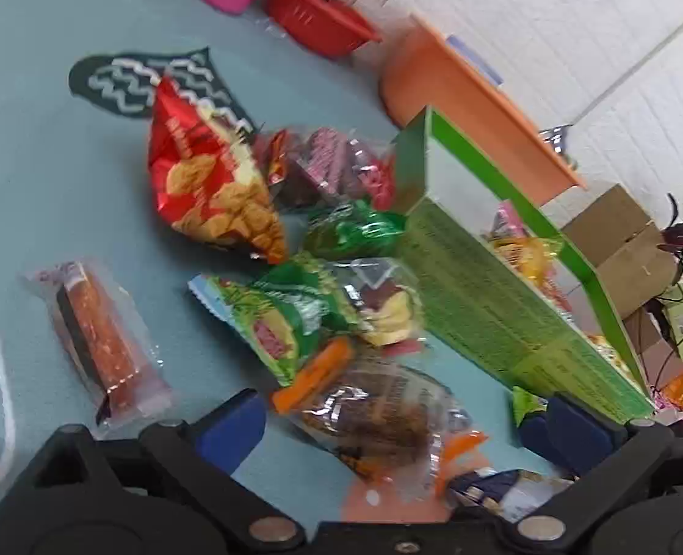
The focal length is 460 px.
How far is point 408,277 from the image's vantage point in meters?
0.23

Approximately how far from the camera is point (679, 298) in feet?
2.97

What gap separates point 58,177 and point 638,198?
3.583 ft

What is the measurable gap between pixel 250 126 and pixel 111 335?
0.21 metres

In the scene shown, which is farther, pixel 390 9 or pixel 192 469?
pixel 390 9

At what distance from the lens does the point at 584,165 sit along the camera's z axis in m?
0.82

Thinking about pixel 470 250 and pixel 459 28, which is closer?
pixel 470 250

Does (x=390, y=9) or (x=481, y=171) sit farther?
(x=390, y=9)

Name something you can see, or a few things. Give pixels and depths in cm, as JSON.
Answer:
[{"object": "red basin", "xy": [318, 15], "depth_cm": 47.5}, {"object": "green box", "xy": [487, 298], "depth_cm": 25.8}, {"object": "orange bin", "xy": [477, 113], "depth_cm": 48.4}, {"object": "red biscuit bag", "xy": [208, 182], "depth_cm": 17.8}, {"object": "cardboard box", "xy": [622, 243], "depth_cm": 79.3}, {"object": "long orange bar", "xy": [104, 347], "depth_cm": 12.3}]

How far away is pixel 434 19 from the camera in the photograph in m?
0.63

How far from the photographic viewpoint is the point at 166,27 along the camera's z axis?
0.32 metres

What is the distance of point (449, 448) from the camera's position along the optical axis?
0.17m

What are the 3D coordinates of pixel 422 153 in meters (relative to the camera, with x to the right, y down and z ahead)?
(0.052, -0.082, 0.288)

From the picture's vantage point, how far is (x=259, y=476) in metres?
0.15

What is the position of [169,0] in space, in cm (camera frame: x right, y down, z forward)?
(-17.6, -26.4, 35.8)

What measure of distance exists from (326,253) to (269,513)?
162mm

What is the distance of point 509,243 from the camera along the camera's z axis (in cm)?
32.4

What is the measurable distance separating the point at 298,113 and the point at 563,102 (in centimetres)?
60.1
